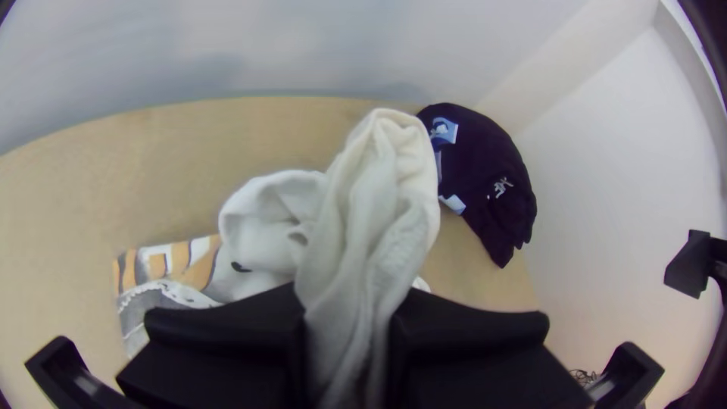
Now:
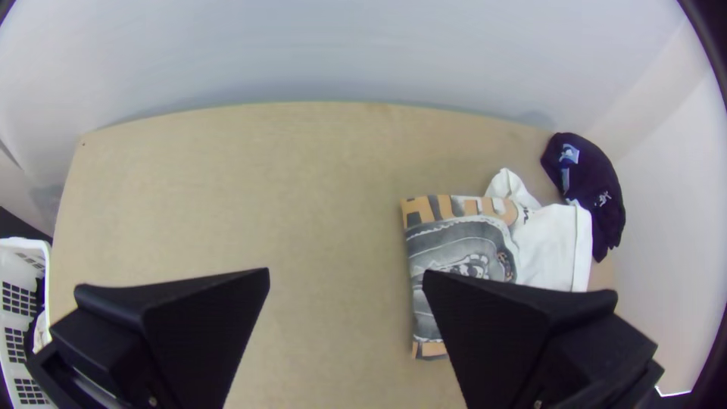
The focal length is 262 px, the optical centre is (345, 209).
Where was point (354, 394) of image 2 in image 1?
out of view
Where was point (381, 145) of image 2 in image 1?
[126, 171]
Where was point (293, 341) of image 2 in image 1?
out of view
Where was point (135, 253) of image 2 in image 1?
out of view
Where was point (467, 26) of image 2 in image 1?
out of view
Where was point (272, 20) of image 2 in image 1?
out of view
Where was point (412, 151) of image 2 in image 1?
[166, 170]
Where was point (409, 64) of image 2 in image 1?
[176, 46]
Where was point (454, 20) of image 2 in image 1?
out of view
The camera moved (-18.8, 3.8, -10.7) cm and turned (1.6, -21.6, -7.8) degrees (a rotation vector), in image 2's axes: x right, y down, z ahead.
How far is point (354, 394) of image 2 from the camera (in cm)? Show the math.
Same point in image 1: out of view, so can't triangulate
Estimated depth ≈ 24.6 cm
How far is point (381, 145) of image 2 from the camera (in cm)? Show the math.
Same point in image 1: (126, 171)
Lens distortion: too large to triangulate
Estimated depth ≈ 38.2 cm
